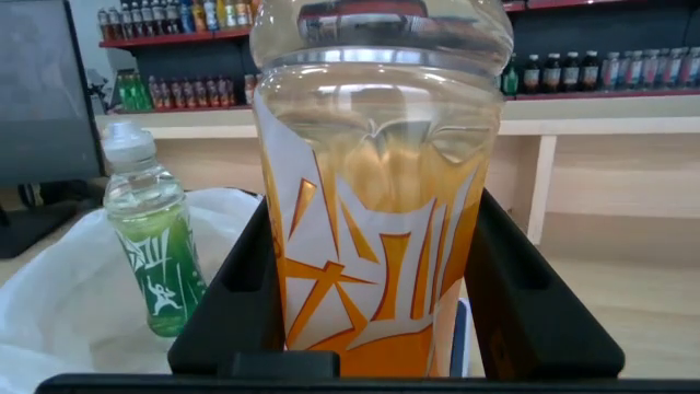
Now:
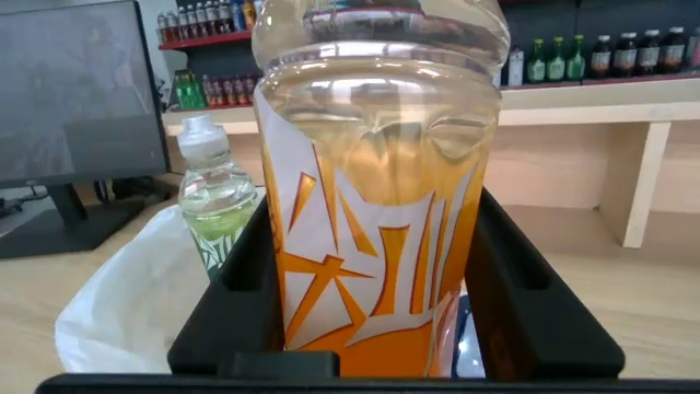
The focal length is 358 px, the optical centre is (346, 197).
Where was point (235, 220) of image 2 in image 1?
[162, 222]
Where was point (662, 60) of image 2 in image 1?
[581, 79]
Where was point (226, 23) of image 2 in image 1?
[175, 24]
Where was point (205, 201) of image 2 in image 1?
[130, 204]
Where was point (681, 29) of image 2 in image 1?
[596, 52]
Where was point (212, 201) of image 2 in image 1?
[138, 204]
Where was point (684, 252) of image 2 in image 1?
[573, 247]
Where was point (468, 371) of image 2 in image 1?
hidden
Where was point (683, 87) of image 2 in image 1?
[569, 106]
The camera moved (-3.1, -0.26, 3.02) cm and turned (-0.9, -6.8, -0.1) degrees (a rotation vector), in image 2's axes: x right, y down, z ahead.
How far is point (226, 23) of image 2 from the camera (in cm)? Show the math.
In image 1: (175, 24)
Lens distortion: small
With the camera's turn undone = (175, 24) rotated by (0.9, 6.8, 0.1) degrees = (224, 25)
Shift in x = 224 - 226 = -2 px, too small to triangulate
Estimated depth ≈ 192.5 cm
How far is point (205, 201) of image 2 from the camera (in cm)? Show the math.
In image 1: (130, 204)
Lens distortion: small
With the camera's turn undone = (130, 204) rotated by (0.9, 6.8, 0.1) degrees = (184, 198)
Shift in x = 184 - 205 = -21 px
Pixels from centre = 184 - 346 = -162 px
Depth = (focal length * move right - pixels from centre * move ahead) / shift = (358 * (-3.1) - (-162) * 3.02) / (-21) = (-1109.8 - (-489.24)) / (-21) = -620.56 / (-21) = 29.6 cm
